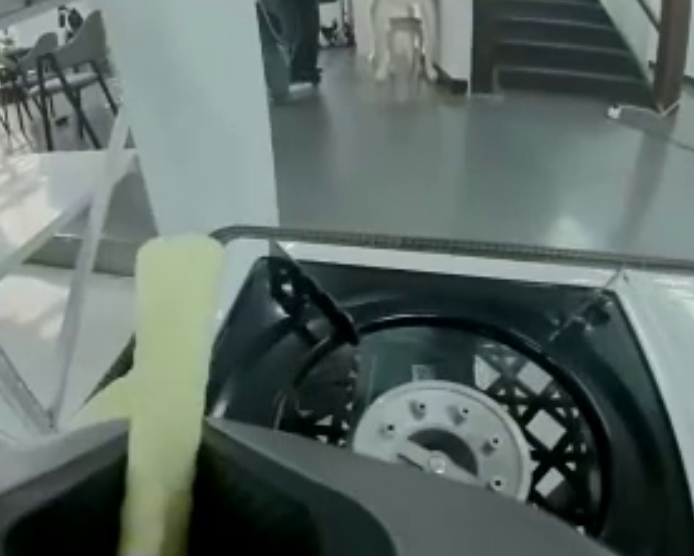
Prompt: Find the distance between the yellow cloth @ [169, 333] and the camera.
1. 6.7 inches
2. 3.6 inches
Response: 2

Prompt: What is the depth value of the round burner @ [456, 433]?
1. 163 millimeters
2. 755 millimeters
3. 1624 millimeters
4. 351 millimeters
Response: 1

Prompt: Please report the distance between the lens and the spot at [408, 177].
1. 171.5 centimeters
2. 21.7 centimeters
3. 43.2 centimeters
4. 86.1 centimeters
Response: 1

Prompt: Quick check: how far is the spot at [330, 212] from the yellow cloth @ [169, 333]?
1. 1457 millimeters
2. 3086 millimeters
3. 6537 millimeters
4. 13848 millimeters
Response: 1

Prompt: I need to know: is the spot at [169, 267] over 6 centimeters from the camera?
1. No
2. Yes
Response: 2

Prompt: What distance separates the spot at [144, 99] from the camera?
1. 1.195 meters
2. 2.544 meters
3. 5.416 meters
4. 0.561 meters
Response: 4

